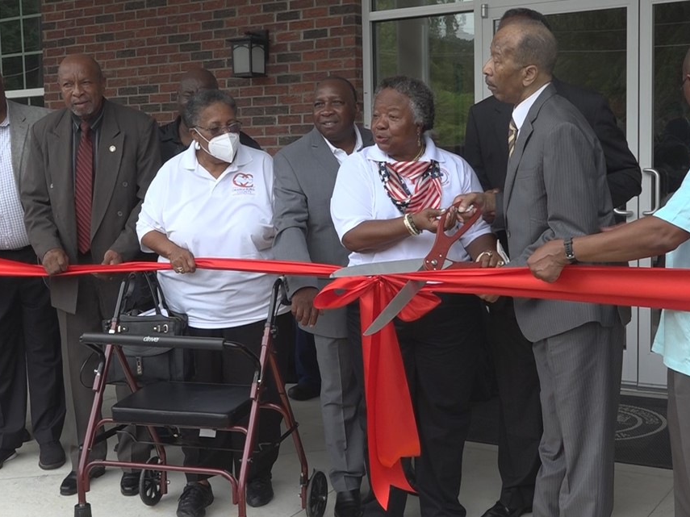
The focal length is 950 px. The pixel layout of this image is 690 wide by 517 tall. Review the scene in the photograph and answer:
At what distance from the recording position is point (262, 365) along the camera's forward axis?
12.8 ft

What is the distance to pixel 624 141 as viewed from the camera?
4109mm

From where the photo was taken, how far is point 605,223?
10.6ft

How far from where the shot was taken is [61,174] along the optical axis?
15.0ft

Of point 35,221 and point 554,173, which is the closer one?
point 554,173

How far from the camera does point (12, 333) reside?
5153mm

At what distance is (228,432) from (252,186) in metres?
1.13

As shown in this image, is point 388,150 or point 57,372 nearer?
point 388,150

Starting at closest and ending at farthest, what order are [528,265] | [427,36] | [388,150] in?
[528,265] → [388,150] → [427,36]

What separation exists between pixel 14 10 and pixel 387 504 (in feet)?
22.1

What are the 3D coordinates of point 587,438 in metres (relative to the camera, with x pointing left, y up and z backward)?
(-0.81, -0.60, -3.16)

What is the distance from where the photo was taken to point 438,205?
3.69 meters

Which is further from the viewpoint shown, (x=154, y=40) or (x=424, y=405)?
(x=154, y=40)

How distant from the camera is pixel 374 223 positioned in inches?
142

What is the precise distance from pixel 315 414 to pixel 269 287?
186 cm

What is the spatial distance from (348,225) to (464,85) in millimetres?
3076

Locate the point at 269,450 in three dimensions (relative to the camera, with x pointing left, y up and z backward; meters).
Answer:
(0.32, -0.81, -4.05)

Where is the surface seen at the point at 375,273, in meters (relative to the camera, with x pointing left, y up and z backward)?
(-0.11, -0.05, -3.48)

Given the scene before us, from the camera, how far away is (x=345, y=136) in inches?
169

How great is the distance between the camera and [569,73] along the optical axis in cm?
598

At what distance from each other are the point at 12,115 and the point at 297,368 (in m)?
2.55

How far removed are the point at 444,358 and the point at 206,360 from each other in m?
1.19

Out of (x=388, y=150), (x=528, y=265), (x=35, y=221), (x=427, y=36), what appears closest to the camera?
(x=528, y=265)
